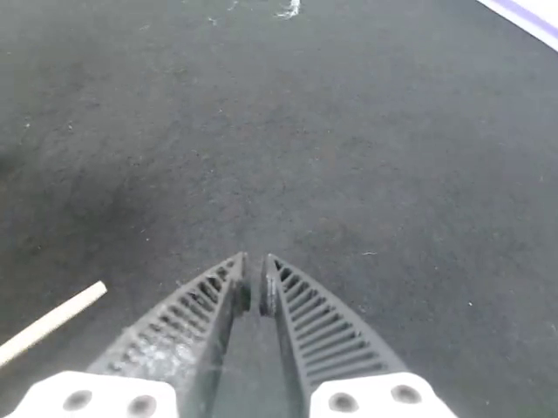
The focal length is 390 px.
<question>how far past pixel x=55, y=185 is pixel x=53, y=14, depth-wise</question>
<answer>about 0.073 meters</answer>
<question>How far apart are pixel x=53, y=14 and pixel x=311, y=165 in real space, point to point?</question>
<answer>about 0.231 meters</answer>
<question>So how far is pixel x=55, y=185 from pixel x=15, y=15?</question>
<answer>about 0.168 meters</answer>
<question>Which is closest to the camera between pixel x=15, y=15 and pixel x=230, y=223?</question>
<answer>pixel x=230, y=223</answer>
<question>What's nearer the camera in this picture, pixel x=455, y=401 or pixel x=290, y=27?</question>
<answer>pixel x=455, y=401</answer>
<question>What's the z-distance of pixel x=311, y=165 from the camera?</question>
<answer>about 0.211 meters</answer>
